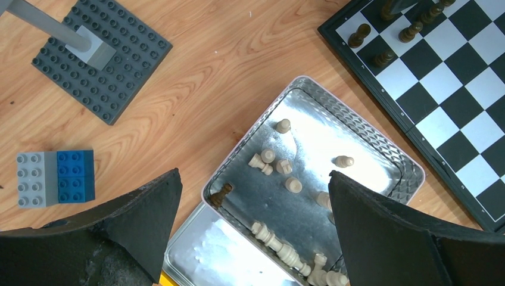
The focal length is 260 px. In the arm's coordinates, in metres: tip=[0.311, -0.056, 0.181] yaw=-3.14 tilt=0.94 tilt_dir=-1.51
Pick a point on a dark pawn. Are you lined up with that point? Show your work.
Dark pawn: pixel (358, 36)
Spot straight below the gripper: (264, 166)
Offset right in the image ≈ 0.100 m
Offset up in the image ≈ 0.142 m
Image right, in the arm's axes = (cos(yaw), sin(yaw)) = (cos(-3.14), sin(-3.14)) = (-1.000, -0.002)
Image up, in the arm's axes = (-sin(yaw), cos(yaw)) = (0.002, -1.000)
Move = offset right · image right + offset up · image up = 0.100 · (-1.000, -0.002) + 0.142 · (0.002, -1.000) = (-0.100, -0.142) m
Target = tip + move = (0.311, -0.056) + (-0.100, -0.142) = (0.211, -0.198) m
Distance to move = √((-0.100)² + (-0.142)²) = 0.174 m
Lined up (within 0.02 m)? 0.174 ≥ 0.02, so no
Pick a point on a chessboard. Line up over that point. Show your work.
Chessboard: pixel (433, 80)
Spot straight below the gripper: (264, 166)
Offset right in the image ≈ 0.194 m
Offset up in the image ≈ 0.102 m
Image right, in the arm's axes = (cos(yaw), sin(yaw)) = (cos(-3.14), sin(-3.14)) = (-1.000, -0.002)
Image up, in the arm's axes = (-sin(yaw), cos(yaw)) = (0.002, -1.000)
Move = offset right · image right + offset up · image up = 0.194 · (-1.000, -0.002) + 0.102 · (0.002, -1.000) = (-0.194, -0.102) m
Target = tip + move = (0.311, -0.056) + (-0.194, -0.102) = (0.117, -0.158) m
Distance to move = √((-0.194)² + (-0.102)²) = 0.219 m
Lined up to begin with (within 0.02 m)? 0.219 ≥ 0.02, so no
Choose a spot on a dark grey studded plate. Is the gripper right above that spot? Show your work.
Dark grey studded plate: pixel (104, 89)
Spot straight below the gripper: (264, 166)
Offset right in the image ≈ -0.200 m
Offset up in the image ≈ 0.090 m
Image right, in the arm's axes = (cos(yaw), sin(yaw)) = (cos(-3.14), sin(-3.14)) = (-1.000, -0.002)
Image up, in the arm's axes = (-sin(yaw), cos(yaw)) = (0.002, -1.000)
Move = offset right · image right + offset up · image up = -0.200 · (-1.000, -0.002) + 0.090 · (0.002, -1.000) = (0.200, -0.090) m
Target = tip + move = (0.311, -0.056) + (0.200, -0.090) = (0.511, -0.146) m
Distance to move = √(0.200² + (-0.090)²) = 0.219 m
Lined up (within 0.02 m)? 0.219 ≥ 0.02, so no
